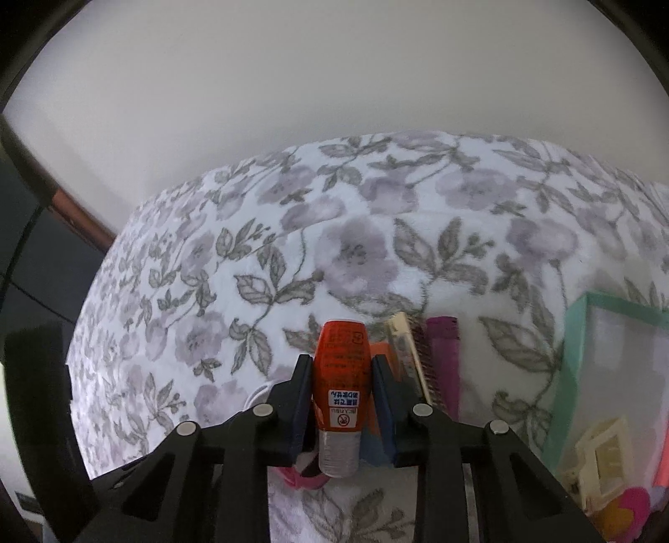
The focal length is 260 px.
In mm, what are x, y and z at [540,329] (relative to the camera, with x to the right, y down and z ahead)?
(133, 23, 130)

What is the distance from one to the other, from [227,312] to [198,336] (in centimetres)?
4.1

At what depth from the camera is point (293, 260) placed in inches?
8.70

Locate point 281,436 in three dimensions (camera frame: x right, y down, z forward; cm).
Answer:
(-1.8, 4.4, 7.0)

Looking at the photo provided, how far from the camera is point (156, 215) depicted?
426 mm

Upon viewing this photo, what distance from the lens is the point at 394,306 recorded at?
17.4cm

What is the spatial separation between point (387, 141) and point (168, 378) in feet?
1.177

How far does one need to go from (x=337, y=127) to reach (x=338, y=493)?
396mm

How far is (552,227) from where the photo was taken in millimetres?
153

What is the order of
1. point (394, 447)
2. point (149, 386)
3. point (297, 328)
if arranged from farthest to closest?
point (149, 386)
point (297, 328)
point (394, 447)

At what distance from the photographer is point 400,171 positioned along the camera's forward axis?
23.2 centimetres

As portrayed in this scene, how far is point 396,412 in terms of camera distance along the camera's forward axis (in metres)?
0.080

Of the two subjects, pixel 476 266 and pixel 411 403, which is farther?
pixel 476 266

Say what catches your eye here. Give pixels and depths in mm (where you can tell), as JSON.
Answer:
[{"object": "orange-red tube", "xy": [340, 366], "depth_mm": 109}, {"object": "teal tray", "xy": [570, 375]}, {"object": "cream comb", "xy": [412, 356], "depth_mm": 131}, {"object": "cream hair clip", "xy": [603, 455]}]

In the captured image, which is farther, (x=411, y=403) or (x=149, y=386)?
(x=149, y=386)

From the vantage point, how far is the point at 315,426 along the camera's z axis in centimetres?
10.7

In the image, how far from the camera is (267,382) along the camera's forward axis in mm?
176

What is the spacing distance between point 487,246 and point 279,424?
0.178m
